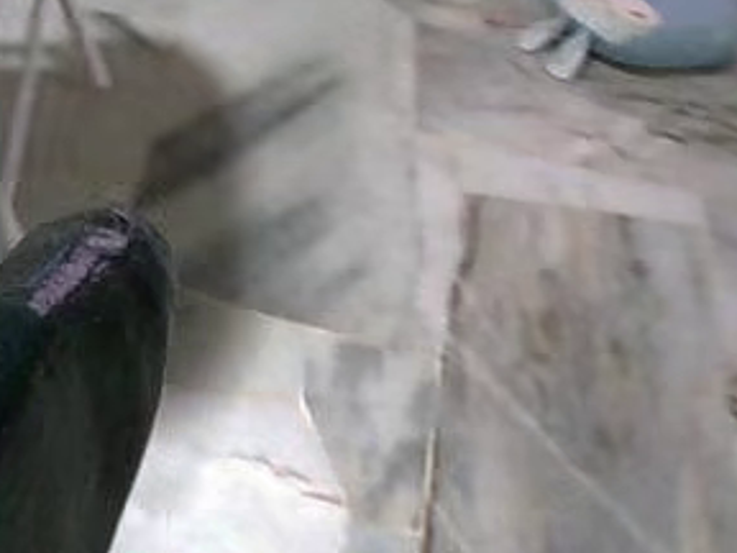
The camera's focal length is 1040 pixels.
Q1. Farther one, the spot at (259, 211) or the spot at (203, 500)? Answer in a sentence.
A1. The spot at (259, 211) is further away.

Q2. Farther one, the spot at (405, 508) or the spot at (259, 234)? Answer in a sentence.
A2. The spot at (259, 234) is further away.

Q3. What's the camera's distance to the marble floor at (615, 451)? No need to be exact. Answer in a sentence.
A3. Its depth is about 104 centimeters.

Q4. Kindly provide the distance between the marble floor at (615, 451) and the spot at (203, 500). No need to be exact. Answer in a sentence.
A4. The distance is about 41 centimeters.

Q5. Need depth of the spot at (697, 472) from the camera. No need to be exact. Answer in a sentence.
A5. The spot at (697, 472) sits about 103 centimeters away.

